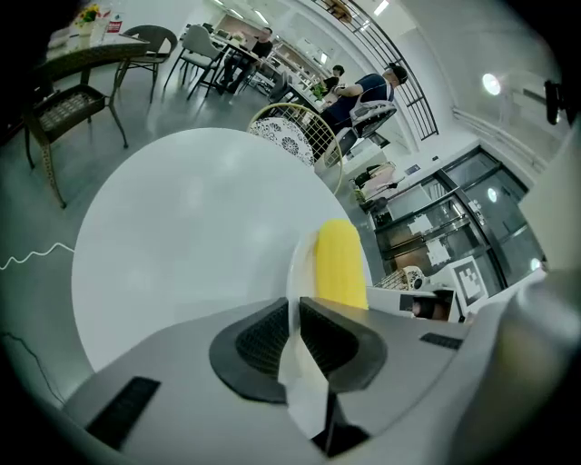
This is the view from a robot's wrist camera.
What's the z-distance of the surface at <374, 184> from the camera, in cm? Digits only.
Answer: 374.7
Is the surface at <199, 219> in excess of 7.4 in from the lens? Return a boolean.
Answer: False
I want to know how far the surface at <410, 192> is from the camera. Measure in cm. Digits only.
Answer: 332.0
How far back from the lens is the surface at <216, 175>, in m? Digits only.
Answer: 0.146
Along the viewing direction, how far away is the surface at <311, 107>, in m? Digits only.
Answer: 1.241
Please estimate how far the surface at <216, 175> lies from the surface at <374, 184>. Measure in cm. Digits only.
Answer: 467.3
